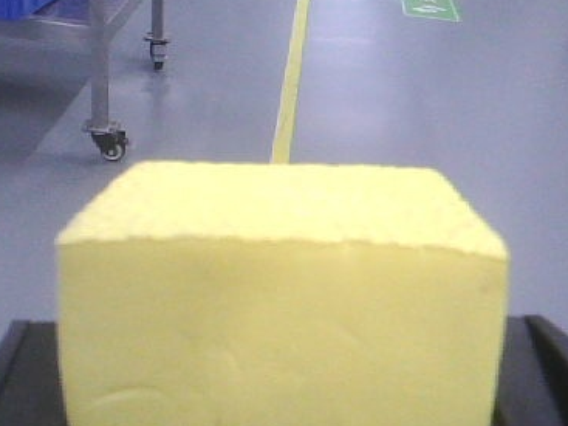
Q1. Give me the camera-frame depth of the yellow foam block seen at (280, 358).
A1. The depth is 0.09m.

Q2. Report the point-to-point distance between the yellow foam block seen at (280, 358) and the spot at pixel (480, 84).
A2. Roughly 2.84m in a straight line.

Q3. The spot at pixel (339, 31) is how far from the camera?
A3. Approximately 3.12m.

